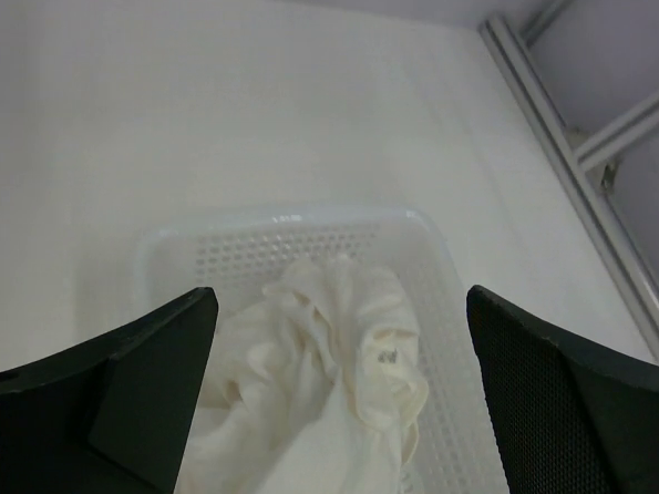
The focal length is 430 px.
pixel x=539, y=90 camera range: 69.0 centimeters
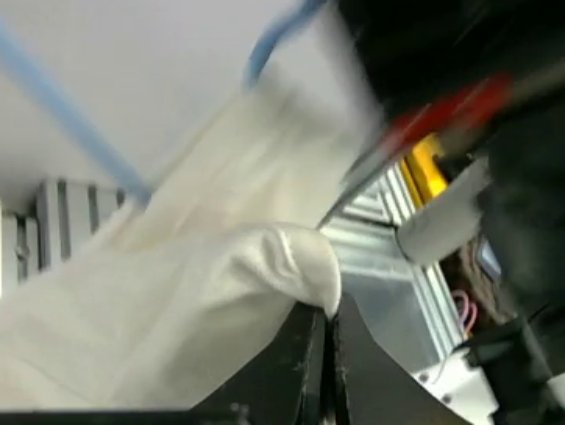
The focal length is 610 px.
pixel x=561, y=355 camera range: 21.8 centimeters
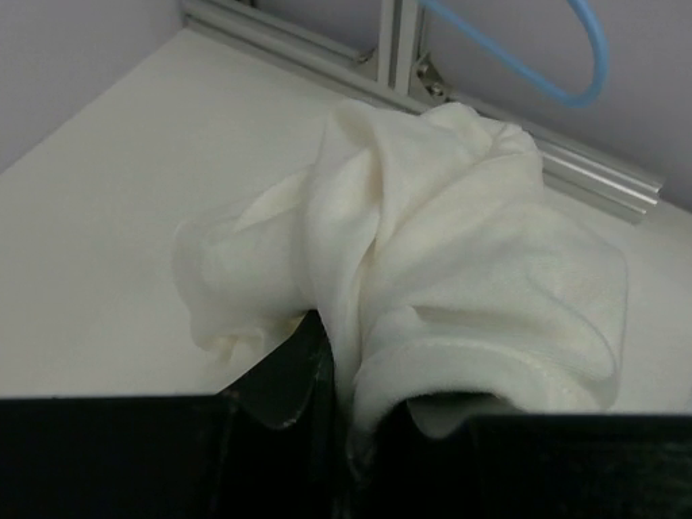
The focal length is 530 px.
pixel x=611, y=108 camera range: 52.8 centimeters
